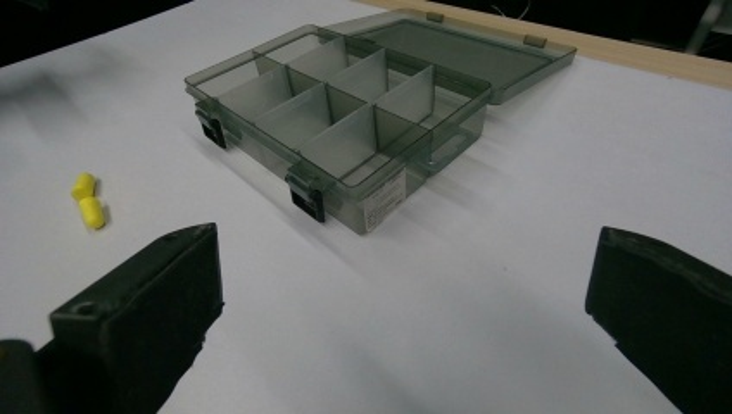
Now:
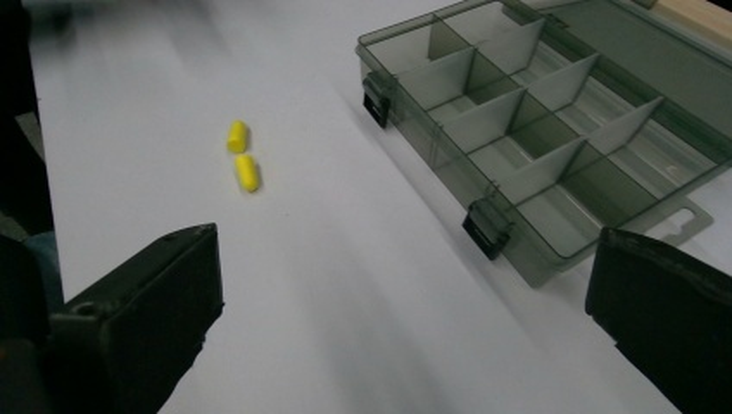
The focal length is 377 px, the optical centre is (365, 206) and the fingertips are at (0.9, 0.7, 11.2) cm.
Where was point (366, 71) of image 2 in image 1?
[196, 103]
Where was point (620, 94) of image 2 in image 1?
[410, 74]
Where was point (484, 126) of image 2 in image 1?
[304, 121]
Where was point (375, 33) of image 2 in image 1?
[201, 73]
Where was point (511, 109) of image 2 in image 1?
[324, 103]
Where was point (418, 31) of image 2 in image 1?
[244, 67]
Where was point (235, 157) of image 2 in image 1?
[80, 202]
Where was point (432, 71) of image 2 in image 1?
[251, 90]
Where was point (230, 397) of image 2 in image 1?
out of view
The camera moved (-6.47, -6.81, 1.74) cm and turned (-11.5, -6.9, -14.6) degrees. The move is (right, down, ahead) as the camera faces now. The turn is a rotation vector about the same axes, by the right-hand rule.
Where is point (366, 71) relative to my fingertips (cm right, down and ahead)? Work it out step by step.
Match in image 1: (196, 103)
Lens distortion: small
Corrected for the turn = (196, 103) rotated by (11.5, 6.9, 14.6) degrees = (277, -14)
Parallax in x = 277 - 366 = -89 px
Pixels from centre = 277 - 365 = -88 px
Depth = (focal length * move right - pixels from centre * move ahead) / parallax = (377 * (-6.47) - (-88) * 1.74) / (-89) = (-2439.19 - (-153.12)) / (-89) = -2286.07 / (-89) = 25.7 cm
Right of the camera = (x - centre x) * depth / focal length = (366 - 365) * 25.7 / 377 = 0.1 cm
Down from the camera = (y - centre y) * depth / focal length = (71 - 206) * 25.7 / 377 = -9.2 cm
Offset = (right, down, depth) - fingertips = (0.1, -9.2, 25.7) - (0.9, 0.7, 11.2) = (-0.8, -9.9, 14.5) cm
Is that point where the fingertips would close? no
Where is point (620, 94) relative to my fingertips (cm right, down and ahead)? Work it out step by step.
Match in image 1: (410, 74)
Lens distortion: small
Corrected for the turn = (410, 74) rotated by (11.5, 6.9, 14.6) degrees = (510, 1)
Parallax in x = 510 - 620 = -110 px
Pixels from centre = 510 - 365 = 145 px
Depth = (focal length * move right - pixels from centre * move ahead) / parallax = (377 * (-6.47) - 145 * 1.74) / (-110) = (-2439.19 - 252.3) / (-110) = -2691.49 / (-110) = 24.5 cm
Right of the camera: about 16.8 cm
Down from the camera: about -7.4 cm
Offset = (right, down, depth) - fingertips = (16.8, -7.4, 24.5) - (0.9, 0.7, 11.2) = (15.9, -8.1, 13.3) cm
Is that point where the fingertips would close? no
